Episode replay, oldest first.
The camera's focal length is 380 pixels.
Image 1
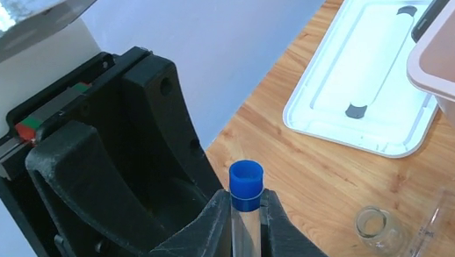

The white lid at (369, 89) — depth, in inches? 20.8
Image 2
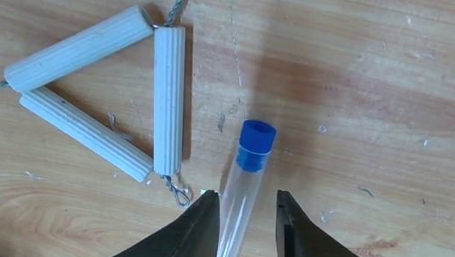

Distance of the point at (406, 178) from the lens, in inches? 5.6
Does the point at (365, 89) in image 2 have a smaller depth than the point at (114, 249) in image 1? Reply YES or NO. YES
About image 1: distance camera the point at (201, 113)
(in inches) 27.8
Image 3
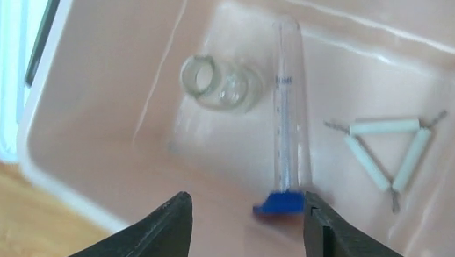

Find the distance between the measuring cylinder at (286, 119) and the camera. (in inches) 13.5
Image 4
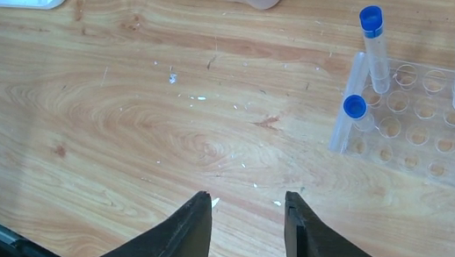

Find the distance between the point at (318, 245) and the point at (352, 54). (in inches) 9.8
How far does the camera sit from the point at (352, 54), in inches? 12.0
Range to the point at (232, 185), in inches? 13.6
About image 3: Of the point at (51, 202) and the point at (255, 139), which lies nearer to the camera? point at (255, 139)
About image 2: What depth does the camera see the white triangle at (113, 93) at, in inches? 6.0
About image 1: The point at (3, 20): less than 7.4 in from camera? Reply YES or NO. YES
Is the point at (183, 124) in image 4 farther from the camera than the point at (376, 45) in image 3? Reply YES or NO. YES
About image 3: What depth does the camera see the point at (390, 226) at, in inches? 11.9
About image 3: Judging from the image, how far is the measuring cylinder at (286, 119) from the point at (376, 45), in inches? 3.9
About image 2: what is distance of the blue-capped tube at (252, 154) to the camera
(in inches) 5.4
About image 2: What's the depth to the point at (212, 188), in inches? 6.3
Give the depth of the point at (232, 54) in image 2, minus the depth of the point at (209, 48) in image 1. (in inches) -20.5
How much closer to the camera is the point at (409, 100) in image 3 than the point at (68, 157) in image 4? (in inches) 5.9
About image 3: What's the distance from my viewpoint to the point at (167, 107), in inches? 14.9
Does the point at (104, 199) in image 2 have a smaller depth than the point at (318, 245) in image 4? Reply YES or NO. NO
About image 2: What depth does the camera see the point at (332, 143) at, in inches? 5.6
